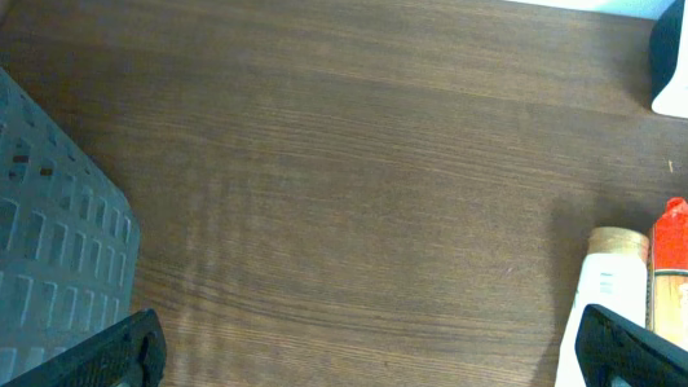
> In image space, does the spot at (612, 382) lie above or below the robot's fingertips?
below
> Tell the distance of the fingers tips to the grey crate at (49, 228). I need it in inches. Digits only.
10.5
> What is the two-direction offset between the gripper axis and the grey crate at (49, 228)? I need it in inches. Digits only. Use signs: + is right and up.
[-8.1, -2.8]
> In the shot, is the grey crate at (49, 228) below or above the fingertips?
above
